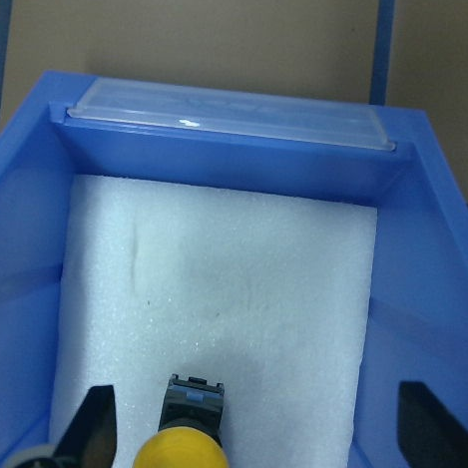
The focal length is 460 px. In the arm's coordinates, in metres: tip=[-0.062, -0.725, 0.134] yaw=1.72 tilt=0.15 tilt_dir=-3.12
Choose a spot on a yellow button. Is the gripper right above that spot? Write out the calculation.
Yellow button: pixel (180, 447)
Going straight down, the gripper lands at: (238, 340)
Error right in the picture ≈ -0.028 m
Error up in the picture ≈ -0.025 m
Picture right, in the arm's axes = (cos(yaw), sin(yaw)) = (cos(1.72), sin(1.72)) = (-0.149, 0.989)
Picture up, in the arm's axes = (-sin(yaw), cos(yaw)) = (-0.989, -0.149)
Move = error right × picture right + error up × picture up = -0.028 × (-0.149, 0.989) + (-0.025) × (-0.989, -0.149) = (0.029, -0.024) m
Goal = tip + move = (-0.062, -0.725) + (0.029, -0.024) = (-0.033, -0.749) m
Distance to move = √(0.029² + (-0.024)²) = 0.038 m
Lined up (within 0.02 m)? 0.038 ≥ 0.02, so no
